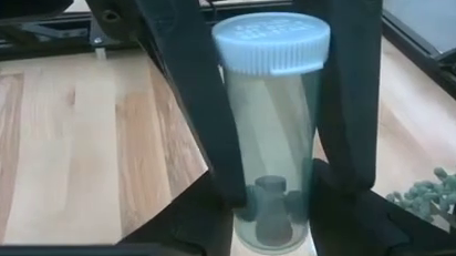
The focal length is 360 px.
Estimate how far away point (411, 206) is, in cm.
29.2
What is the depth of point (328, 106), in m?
0.081
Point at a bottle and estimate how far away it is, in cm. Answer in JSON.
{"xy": [272, 43], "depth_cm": 7.2}
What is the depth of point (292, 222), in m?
0.096
